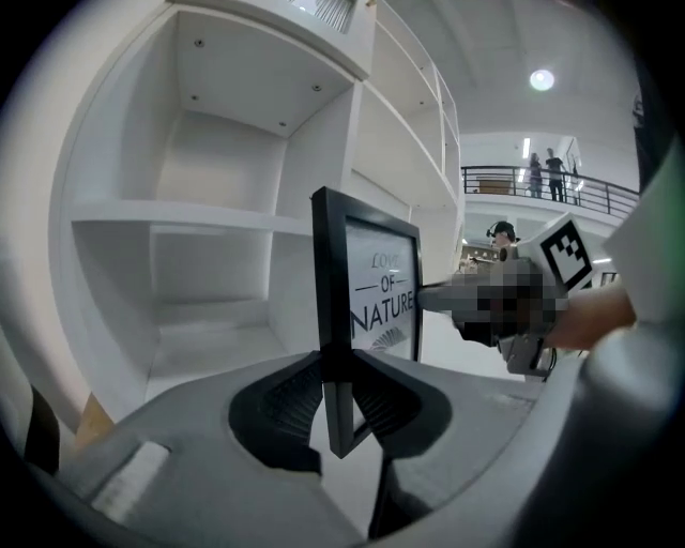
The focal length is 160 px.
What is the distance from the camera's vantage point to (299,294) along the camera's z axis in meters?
0.268

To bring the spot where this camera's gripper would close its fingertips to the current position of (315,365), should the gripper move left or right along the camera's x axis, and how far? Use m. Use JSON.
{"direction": "left", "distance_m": 0.023}

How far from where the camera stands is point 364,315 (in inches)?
4.73

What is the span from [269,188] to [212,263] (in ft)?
0.702

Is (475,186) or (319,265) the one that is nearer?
(319,265)

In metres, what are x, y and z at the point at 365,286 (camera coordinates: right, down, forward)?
(0.019, 0.011, 0.122)

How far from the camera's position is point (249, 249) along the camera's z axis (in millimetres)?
346

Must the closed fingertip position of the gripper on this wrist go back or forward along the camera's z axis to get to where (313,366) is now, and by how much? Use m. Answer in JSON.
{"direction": "back", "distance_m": 0.020}

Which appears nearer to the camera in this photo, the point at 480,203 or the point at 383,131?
the point at 383,131

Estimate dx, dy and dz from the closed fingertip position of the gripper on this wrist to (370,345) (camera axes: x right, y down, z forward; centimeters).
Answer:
(1.7, 0.6, 1.2)

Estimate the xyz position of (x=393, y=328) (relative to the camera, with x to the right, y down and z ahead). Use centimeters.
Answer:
(4.9, 5.2, 14.0)

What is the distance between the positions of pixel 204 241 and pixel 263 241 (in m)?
0.132

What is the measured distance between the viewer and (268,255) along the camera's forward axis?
1.239 ft

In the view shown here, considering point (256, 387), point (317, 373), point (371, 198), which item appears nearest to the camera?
point (256, 387)

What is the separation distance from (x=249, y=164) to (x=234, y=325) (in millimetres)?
377

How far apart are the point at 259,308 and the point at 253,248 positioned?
149 mm

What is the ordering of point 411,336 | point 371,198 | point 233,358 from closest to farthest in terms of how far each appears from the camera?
point 411,336
point 233,358
point 371,198

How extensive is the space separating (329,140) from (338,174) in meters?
0.074

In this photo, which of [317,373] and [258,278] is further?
[258,278]

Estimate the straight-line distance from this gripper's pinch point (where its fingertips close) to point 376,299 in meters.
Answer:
0.042

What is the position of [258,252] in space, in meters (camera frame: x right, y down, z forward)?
(-0.195, -0.048, 0.361)

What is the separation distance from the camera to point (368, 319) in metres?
0.123

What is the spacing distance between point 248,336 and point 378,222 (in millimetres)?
354

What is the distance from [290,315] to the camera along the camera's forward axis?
0.292 meters

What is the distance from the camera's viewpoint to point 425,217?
74.0 cm

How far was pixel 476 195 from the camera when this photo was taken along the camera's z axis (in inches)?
139.97

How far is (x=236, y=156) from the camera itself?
0.895 ft
